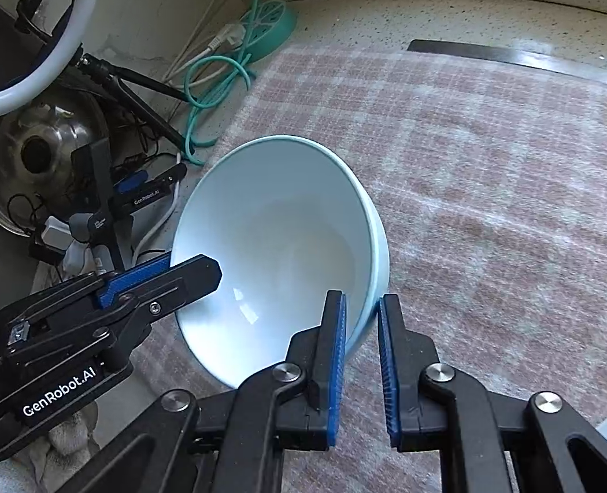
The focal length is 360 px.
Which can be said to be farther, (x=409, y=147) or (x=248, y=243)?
(x=409, y=147)

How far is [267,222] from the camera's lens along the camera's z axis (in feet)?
0.58

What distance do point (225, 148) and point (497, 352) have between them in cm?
32.8

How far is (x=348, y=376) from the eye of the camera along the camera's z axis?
0.24m

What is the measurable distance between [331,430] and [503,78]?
0.29 metres

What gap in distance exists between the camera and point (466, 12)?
1.008ft

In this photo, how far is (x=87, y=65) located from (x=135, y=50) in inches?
5.56

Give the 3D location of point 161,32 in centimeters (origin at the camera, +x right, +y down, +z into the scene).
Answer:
(-25.3, -34.5, 48.6)

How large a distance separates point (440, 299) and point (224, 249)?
0.459 feet

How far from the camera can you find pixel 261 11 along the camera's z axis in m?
0.47

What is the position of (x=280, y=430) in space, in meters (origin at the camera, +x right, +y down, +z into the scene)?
(-0.006, 0.039, 0.069)

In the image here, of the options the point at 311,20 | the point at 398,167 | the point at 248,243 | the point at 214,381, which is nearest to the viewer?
the point at 248,243

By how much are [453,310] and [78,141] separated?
0.67 meters

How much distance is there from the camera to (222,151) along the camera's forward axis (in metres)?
0.38

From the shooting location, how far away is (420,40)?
0.33 m

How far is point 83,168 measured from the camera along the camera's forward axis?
1.254 feet

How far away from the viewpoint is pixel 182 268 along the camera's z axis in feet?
0.52

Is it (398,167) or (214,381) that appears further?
(214,381)

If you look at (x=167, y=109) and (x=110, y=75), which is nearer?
(x=110, y=75)

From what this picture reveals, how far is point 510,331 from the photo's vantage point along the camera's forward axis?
0.623ft

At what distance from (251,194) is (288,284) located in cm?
4.7

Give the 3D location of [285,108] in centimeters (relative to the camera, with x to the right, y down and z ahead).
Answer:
(-2.1, -14.3, 35.4)

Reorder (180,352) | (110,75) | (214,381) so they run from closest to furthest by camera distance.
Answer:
1. (214,381)
2. (180,352)
3. (110,75)
